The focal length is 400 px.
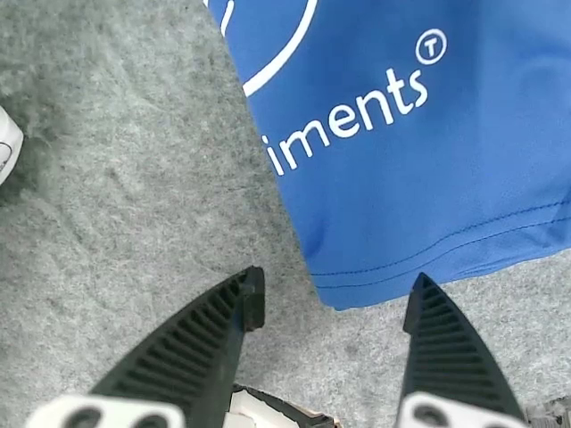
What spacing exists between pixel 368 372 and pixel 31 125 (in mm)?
252

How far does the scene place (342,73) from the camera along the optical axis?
155 millimetres

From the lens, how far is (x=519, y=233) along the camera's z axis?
6.81 inches

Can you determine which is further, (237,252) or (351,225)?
(237,252)

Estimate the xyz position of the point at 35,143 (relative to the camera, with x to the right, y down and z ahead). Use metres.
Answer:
(-0.140, -0.039, 0.219)

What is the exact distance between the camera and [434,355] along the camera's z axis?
9.3 cm

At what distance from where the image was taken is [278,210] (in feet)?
0.761

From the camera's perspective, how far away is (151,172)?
0.224m

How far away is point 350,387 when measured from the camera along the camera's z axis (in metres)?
0.277

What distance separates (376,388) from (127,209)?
0.200 m

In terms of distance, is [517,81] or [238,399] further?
[238,399]

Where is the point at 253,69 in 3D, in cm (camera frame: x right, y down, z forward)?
(-1.5, -5.5, 15.2)

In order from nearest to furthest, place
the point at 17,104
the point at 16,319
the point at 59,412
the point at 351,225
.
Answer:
1. the point at 59,412
2. the point at 351,225
3. the point at 17,104
4. the point at 16,319

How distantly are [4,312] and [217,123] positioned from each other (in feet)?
0.610

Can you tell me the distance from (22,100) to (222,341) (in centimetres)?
19.0

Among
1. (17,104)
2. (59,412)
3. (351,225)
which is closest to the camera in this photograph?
(59,412)

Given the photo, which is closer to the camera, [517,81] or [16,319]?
[517,81]

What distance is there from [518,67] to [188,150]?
0.160 meters

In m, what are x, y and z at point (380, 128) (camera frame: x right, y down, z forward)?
(0.035, -0.035, 0.164)

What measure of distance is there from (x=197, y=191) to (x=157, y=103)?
5.1cm

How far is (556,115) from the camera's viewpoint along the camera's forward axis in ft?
0.535

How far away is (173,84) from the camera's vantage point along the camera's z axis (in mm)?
208

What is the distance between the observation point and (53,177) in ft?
0.740
